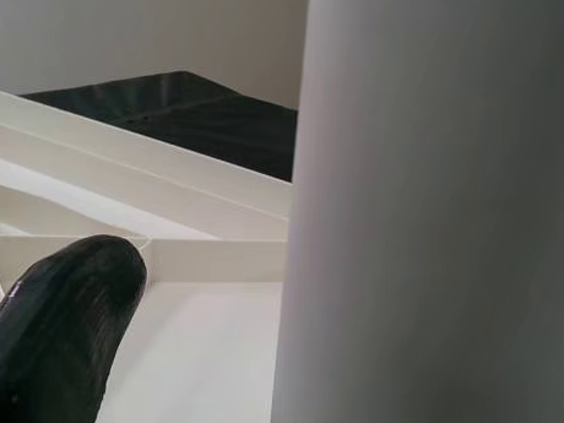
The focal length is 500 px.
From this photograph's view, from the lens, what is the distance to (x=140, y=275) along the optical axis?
0.097 m

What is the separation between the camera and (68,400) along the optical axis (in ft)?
0.214

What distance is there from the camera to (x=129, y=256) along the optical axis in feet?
0.304

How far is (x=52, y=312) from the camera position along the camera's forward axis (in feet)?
0.214

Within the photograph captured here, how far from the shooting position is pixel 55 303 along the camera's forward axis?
0.067m

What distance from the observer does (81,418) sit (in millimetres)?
69

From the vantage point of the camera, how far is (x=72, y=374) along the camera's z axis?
0.219 ft
